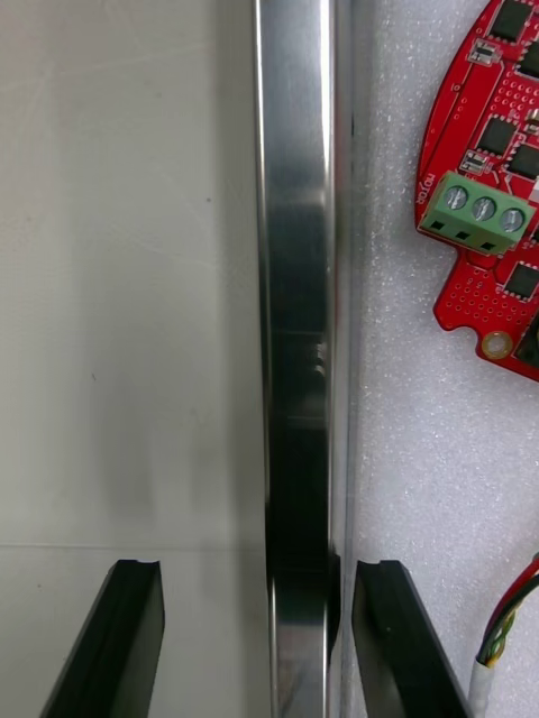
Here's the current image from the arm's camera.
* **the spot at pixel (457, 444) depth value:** 0.102 m
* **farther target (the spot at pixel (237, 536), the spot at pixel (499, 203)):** The spot at pixel (237, 536)
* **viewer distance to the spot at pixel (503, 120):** 0.081 m
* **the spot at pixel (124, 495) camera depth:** 0.116 m
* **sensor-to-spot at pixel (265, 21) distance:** 0.060 m
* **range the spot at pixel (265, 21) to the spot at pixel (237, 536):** 0.111 m
